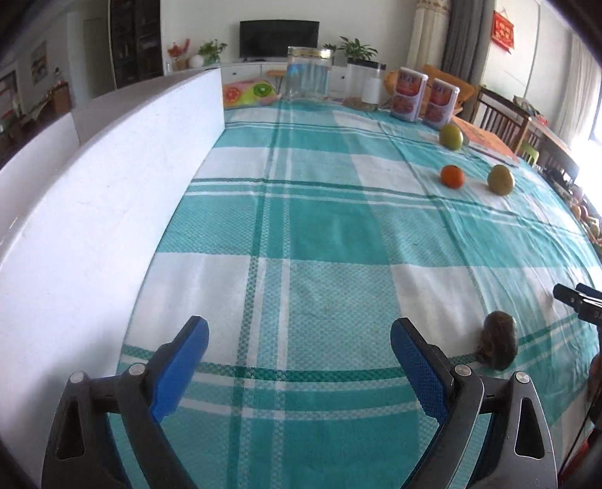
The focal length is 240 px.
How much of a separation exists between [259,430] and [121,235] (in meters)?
0.137

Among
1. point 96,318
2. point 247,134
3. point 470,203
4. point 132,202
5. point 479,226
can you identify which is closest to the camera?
point 96,318

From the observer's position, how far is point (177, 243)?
0.171 m

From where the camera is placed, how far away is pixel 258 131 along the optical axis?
32.3 cm

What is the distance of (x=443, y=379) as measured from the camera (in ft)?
0.201

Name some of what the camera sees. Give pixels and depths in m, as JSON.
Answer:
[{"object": "box", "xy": [106, 212], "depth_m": 0.101}, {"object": "checked teal tablecloth", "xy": [331, 228], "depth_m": 0.194}]

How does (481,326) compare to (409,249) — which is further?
(409,249)

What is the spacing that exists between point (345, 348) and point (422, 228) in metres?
0.137

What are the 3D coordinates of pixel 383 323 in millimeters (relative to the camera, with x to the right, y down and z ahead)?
(52, 50, 141)

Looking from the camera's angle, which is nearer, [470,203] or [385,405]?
[385,405]

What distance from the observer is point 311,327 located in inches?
5.40

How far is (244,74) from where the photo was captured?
213.7 cm

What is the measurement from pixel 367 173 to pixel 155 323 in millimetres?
252

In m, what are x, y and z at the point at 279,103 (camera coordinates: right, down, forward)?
(-0.044, -0.289, 0.430)

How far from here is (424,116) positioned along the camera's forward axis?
0.458m

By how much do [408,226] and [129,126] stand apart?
0.231m

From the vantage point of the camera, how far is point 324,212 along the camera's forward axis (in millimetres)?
207

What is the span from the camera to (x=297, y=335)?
0.437 feet
